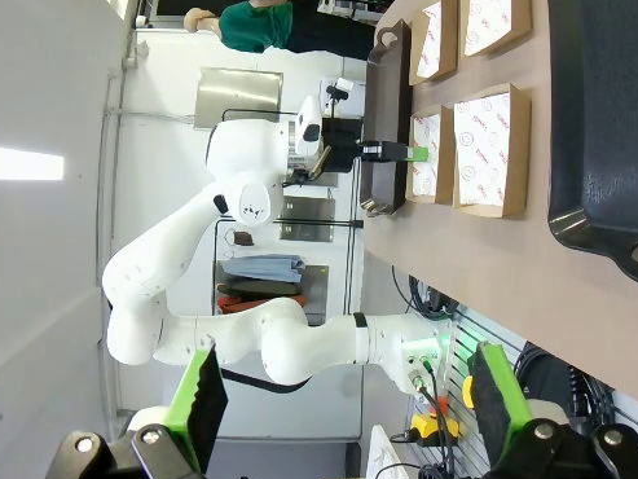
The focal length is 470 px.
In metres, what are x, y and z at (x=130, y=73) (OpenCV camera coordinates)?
(-1.884, -1.625, 4.196)

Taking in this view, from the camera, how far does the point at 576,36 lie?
35.2 centimetres

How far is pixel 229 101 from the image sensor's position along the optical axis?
4.31m

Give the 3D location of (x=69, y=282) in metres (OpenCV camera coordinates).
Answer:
(-1.964, 0.349, 3.331)

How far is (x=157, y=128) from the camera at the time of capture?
4277mm

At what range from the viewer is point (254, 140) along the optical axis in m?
0.70

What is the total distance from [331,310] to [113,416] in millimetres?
2488

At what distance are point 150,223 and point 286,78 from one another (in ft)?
6.25

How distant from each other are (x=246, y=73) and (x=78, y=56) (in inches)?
66.28

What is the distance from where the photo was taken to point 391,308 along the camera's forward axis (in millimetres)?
3612

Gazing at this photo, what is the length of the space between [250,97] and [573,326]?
4.30 metres

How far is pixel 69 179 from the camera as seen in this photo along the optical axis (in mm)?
3231

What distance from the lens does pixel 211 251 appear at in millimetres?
4398

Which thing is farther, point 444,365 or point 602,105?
point 444,365

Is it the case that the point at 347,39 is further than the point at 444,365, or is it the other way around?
the point at 347,39

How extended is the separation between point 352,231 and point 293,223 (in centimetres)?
57.9

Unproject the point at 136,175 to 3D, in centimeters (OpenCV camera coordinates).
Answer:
(-177.1, -60.9, 429.3)

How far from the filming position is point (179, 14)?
430.5 centimetres

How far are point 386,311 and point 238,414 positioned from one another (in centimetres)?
209.4

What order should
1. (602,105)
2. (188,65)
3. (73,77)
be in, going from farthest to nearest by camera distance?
(188,65), (73,77), (602,105)

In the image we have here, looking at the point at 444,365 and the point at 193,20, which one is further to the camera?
the point at 193,20

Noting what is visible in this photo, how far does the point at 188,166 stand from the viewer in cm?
433.8

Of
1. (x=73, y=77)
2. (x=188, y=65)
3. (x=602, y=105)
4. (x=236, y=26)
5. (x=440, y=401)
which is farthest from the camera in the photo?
(x=188, y=65)
